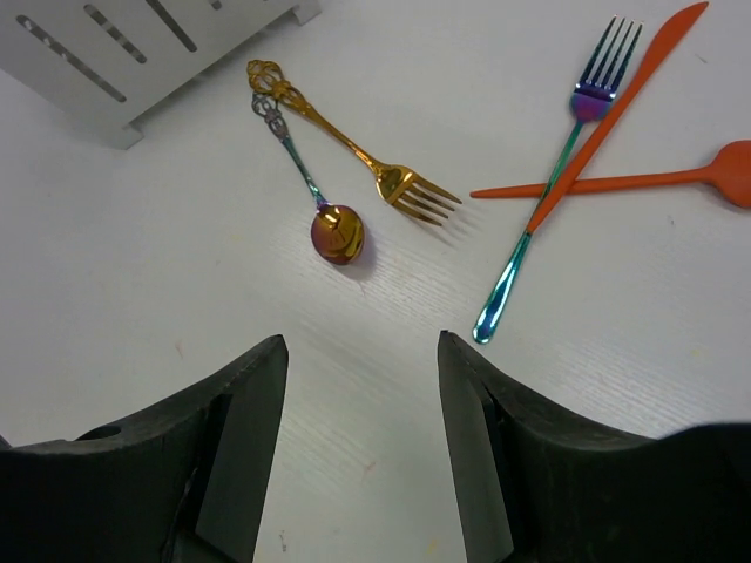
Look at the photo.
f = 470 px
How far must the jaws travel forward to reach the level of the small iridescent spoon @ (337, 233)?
12.7 centimeters.

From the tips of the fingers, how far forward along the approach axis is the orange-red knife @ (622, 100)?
18.6 centimeters.

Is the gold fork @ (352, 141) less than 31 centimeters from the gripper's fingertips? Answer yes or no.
Yes.

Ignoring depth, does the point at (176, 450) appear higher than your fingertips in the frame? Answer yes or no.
No.

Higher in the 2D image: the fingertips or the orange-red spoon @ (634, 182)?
The orange-red spoon @ (634, 182).

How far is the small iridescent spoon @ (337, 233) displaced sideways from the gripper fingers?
1.9 centimeters to the left.

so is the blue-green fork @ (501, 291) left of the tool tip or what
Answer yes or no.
No.

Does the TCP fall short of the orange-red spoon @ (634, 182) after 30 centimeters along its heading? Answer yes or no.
No.

